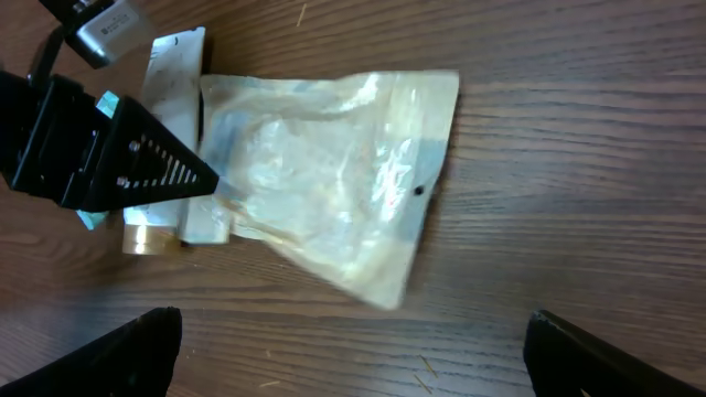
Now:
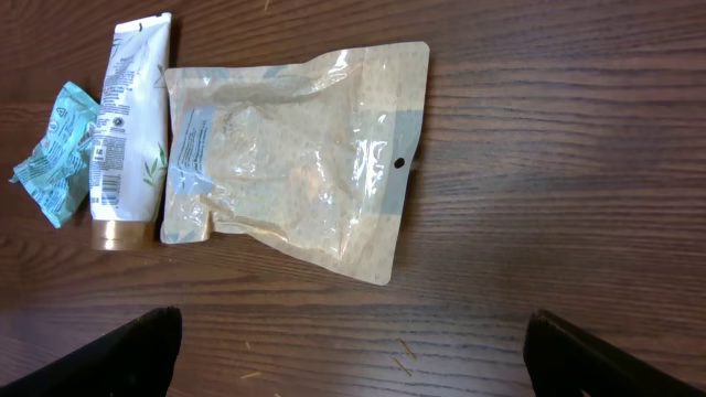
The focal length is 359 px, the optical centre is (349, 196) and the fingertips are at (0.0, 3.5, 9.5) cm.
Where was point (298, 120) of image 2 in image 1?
[324, 138]
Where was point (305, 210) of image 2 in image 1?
[322, 225]
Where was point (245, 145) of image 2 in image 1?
[271, 156]
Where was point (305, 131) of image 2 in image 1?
[330, 149]
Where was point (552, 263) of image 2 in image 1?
[580, 286]
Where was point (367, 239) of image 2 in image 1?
[381, 262]
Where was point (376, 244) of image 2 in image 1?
[389, 268]
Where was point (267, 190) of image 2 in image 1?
[287, 201]
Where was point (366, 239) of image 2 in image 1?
[380, 262]
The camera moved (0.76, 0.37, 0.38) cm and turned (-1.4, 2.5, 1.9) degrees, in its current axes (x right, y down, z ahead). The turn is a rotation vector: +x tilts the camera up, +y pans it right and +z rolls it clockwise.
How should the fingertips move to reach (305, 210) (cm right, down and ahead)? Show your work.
Same point in image 1: (322, 225)
Lens distortion: small
Without the rotation = (322, 225) rotated by (1.4, -2.5, -1.9) degrees = (307, 217)
Parallax in y = 217 - 210 = 7 px, too small to triangulate
Depth ≈ 26.7 cm
Right of the camera = (x - centre x) · depth / focal length = (305 - 349) · 26.7 / 359 = -3.3 cm
Down from the camera = (y - centre y) · depth / focal length = (210 - 196) · 26.7 / 359 = 1.0 cm
Offset = (right, down, depth) - fingertips = (-3.3, 1.0, 26.7) - (0.0, 3.5, 9.5) = (-3.3, -2.5, 17.2) cm
Between the fingers? no
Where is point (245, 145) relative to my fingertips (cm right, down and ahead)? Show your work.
Same point in image 1: (271, 156)
Lens distortion: small
Without the rotation = (271, 156) rotated by (1.4, -2.5, -1.9) degrees = (253, 150)
Parallax in x = 253 - 245 = 8 px, too small to triangulate
Depth ≈ 28.6 cm
Right of the camera = (x - centre x) · depth / focal length = (245 - 349) · 28.6 / 359 = -8.3 cm
Down from the camera = (y - centre y) · depth / focal length = (145 - 196) · 28.6 / 359 = -4.1 cm
Offset = (right, down, depth) - fingertips = (-8.3, -4.1, 28.6) - (0.0, 3.5, 9.5) = (-8.3, -7.6, 19.1) cm
Between the fingers? no
